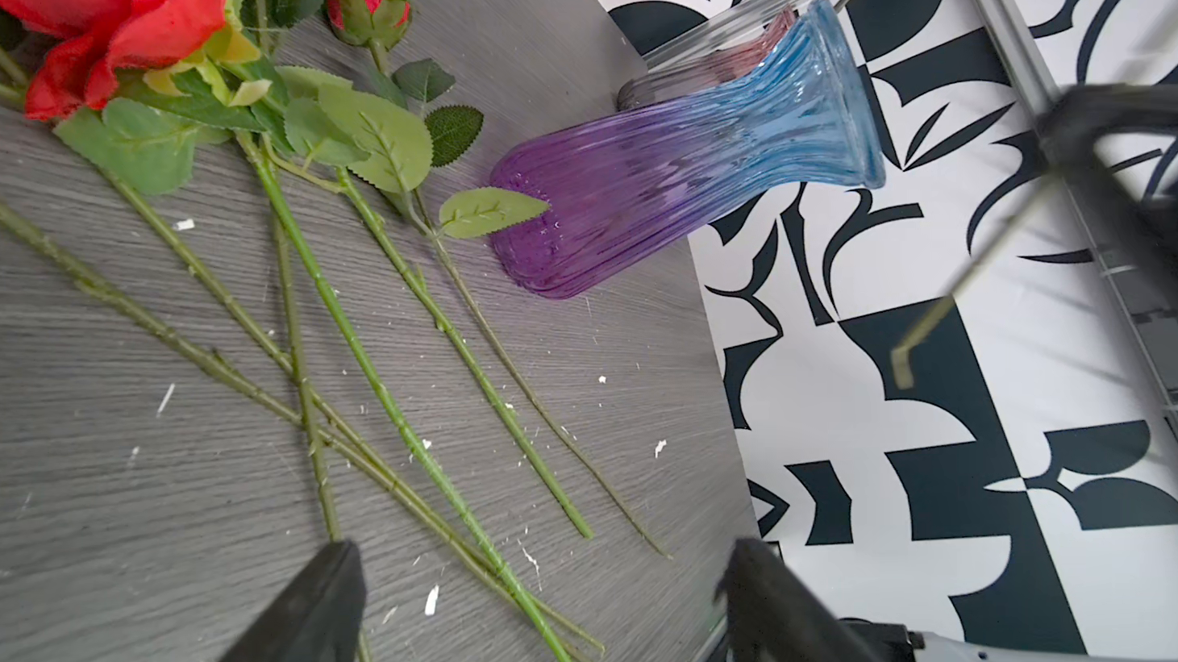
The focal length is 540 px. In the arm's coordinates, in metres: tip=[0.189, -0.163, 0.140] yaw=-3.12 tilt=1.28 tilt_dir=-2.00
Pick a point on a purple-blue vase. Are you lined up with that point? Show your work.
Purple-blue vase: pixel (644, 173)
Spot straight below the gripper: (150, 608)
Offset right in the image ≈ 0.151 m
Offset up in the image ≈ 0.210 m
Image right, in the arm's axes = (cos(yaw), sin(yaw)) = (cos(-3.12), sin(-3.12)) = (-1.000, -0.022)
Image up, in the arm's axes = (-sin(yaw), cos(yaw)) = (0.022, -1.000)
Move = offset right × image right + offset up × image up = 0.151 × (-1.000, -0.022) + 0.210 × (0.022, -1.000) = (-0.146, -0.213) m
Goal = tip + move = (0.189, -0.163) + (-0.146, -0.213) = (0.043, -0.376) m
Length of the move = √((-0.146)² + (-0.213)²) = 0.258 m
Lined up (within 0.02 m)? 0.258 ≥ 0.02, so no
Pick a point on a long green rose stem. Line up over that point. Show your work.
Long green rose stem: pixel (451, 496)
Spot straight below the gripper: (150, 608)
Offset right in the image ≈ 0.114 m
Offset up in the image ≈ 0.046 m
Image right, in the arm's axes = (cos(yaw), sin(yaw)) = (cos(-3.12), sin(-3.12)) = (-1.000, -0.022)
Image up, in the arm's axes = (-sin(yaw), cos(yaw)) = (0.022, -1.000)
Move = offset right × image right + offset up × image up = 0.114 × (-1.000, -0.022) + 0.046 × (0.022, -1.000) = (-0.113, -0.049) m
Goal = tip + move = (0.189, -0.163) + (-0.113, -0.049) = (0.076, -0.212) m
Length of the move = √((-0.113)² + (-0.049)²) = 0.123 m
Lined up before moving (within 0.02 m)? 0.123 ≥ 0.02, so no
